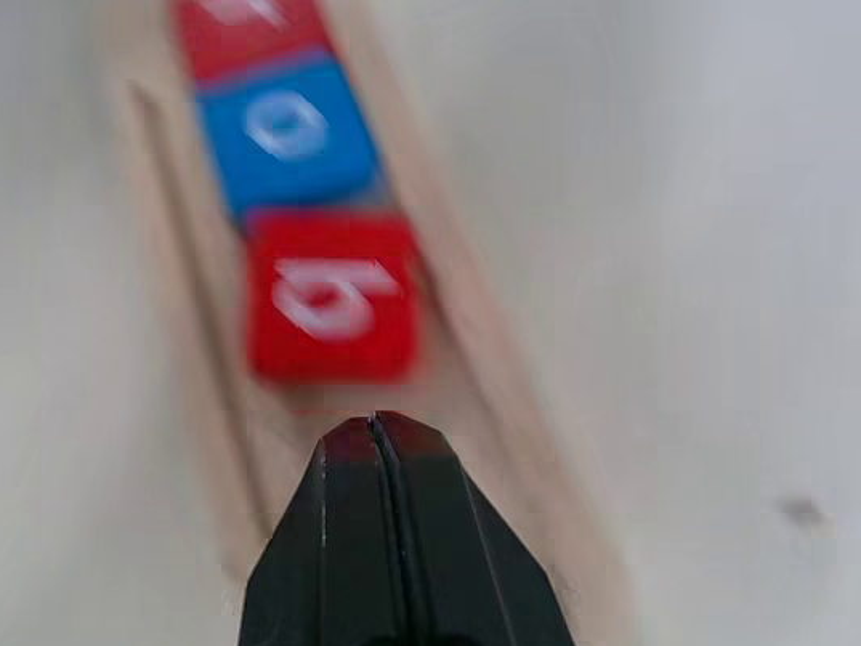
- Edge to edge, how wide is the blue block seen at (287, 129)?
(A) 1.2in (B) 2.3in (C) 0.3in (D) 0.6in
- (A) 1.2in
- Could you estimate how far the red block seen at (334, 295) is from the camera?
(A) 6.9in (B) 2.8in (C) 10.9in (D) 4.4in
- (D) 4.4in
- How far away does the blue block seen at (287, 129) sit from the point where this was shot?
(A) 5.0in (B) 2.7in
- (A) 5.0in
